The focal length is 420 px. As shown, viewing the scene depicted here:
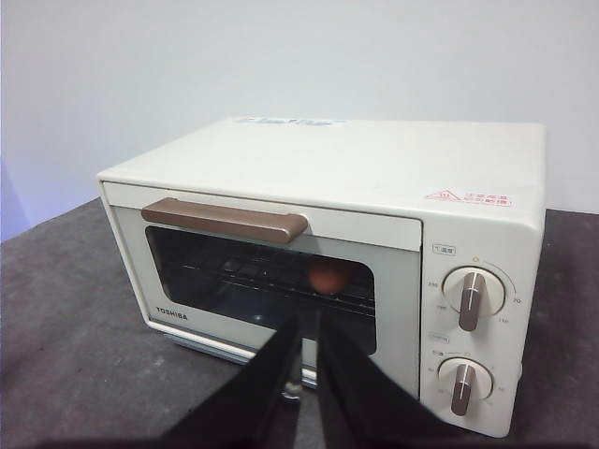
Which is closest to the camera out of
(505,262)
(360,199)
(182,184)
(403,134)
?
(505,262)

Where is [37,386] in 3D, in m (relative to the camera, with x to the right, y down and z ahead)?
(-0.275, 0.167, 0.432)

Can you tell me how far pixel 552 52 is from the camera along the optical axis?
1.894 feet

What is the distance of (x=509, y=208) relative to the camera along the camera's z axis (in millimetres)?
248

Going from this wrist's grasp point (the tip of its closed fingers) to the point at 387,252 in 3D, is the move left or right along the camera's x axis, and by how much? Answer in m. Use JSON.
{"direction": "right", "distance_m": 0.053}

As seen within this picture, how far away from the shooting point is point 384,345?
325 mm

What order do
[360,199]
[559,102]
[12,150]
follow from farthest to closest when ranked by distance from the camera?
[12,150]
[559,102]
[360,199]

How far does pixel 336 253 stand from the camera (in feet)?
0.991

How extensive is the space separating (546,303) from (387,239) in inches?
12.11

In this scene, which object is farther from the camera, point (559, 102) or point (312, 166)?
point (559, 102)

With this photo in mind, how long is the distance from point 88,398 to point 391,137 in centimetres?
38.6

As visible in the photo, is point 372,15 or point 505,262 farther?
point 372,15

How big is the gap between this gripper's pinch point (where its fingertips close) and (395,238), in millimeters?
161

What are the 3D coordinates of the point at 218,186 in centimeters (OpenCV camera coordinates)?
(-6.9, -2.8, 32.8)

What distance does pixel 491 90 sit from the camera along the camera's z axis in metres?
0.628

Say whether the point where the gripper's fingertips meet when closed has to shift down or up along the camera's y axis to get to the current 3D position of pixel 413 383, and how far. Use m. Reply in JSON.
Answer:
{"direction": "down", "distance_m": 0.095}

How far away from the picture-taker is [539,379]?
38.7 centimetres

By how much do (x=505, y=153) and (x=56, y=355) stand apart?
0.498 meters

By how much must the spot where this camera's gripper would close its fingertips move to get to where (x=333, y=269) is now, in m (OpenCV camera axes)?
(0.021, 0.009, 0.229)

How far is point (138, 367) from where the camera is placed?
0.445 m

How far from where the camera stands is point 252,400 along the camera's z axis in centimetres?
7.6

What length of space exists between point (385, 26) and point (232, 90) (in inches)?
11.72

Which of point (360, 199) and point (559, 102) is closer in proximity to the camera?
point (360, 199)

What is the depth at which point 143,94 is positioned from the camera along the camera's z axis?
857 mm

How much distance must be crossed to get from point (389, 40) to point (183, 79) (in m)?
0.396

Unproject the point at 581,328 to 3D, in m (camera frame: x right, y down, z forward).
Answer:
(0.285, 0.110, 0.439)

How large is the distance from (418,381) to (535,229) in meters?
0.155
